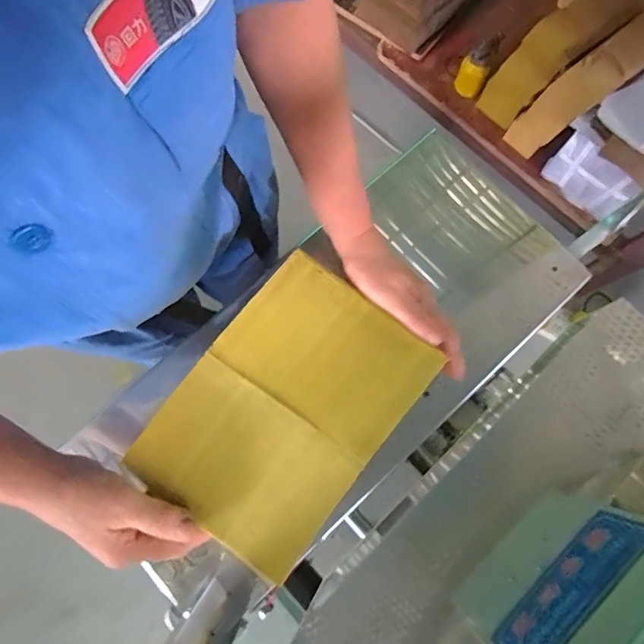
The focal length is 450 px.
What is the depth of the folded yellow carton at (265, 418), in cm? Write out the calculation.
Edge pixels: (365, 296), (196, 524)
True size ≈ 23.3 cm
Apparent size = √((365 − 196)² + (524 − 296)²) = 284 px
Distance from the camera = focal length × true size / apparent size = 450 × 23.3 / 284 = 36.9 cm
